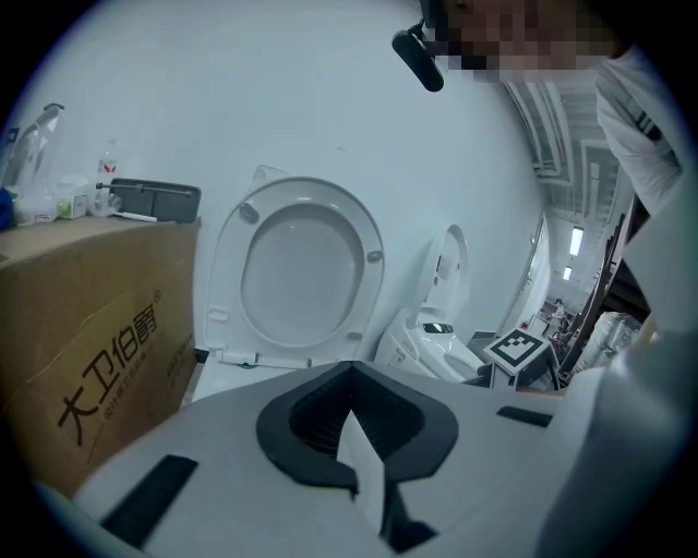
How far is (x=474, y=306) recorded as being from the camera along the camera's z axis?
1194mm

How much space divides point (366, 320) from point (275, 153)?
60.9cm

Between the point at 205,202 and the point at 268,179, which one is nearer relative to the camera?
the point at 268,179

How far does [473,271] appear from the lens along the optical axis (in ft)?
3.455

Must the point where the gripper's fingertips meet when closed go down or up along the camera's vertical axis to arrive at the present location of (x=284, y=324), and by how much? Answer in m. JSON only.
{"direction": "down", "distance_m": 0.040}

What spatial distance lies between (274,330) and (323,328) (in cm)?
10.8

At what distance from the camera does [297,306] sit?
33.6 cm

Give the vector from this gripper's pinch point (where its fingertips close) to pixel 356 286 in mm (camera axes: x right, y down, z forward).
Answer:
(8, -41, 260)

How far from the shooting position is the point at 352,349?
1.317 ft

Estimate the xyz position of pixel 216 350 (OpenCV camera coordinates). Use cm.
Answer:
(-27.6, 14.6, 27.4)

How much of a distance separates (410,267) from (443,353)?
436 mm

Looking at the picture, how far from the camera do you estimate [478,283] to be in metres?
1.125

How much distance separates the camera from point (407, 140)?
595mm

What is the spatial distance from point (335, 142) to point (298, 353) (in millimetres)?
704

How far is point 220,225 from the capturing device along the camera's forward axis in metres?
0.461

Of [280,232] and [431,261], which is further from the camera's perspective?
[431,261]

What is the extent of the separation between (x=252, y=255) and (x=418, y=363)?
2.200 feet

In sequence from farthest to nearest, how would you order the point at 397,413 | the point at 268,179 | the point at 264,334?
the point at 264,334, the point at 268,179, the point at 397,413

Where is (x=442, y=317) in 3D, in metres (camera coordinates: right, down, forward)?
(0.527, 0.211, 0.852)

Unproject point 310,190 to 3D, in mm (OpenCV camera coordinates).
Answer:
(-74, -173, 288)

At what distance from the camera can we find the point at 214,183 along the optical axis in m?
0.407

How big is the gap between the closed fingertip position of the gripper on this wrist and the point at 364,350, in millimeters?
856

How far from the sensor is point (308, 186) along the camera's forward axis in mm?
285

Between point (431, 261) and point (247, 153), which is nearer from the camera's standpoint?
point (247, 153)

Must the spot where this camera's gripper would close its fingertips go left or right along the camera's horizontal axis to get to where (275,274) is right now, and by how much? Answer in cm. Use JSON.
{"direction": "left", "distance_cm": 15.3}

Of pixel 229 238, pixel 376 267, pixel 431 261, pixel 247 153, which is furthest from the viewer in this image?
pixel 431 261

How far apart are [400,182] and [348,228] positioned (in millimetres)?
509
